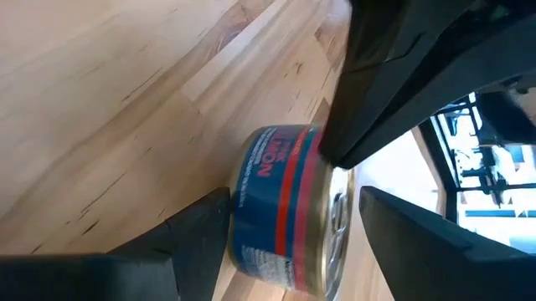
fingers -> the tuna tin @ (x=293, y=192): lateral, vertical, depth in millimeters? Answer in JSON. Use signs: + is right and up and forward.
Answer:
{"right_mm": -3, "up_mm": 5, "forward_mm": -6}
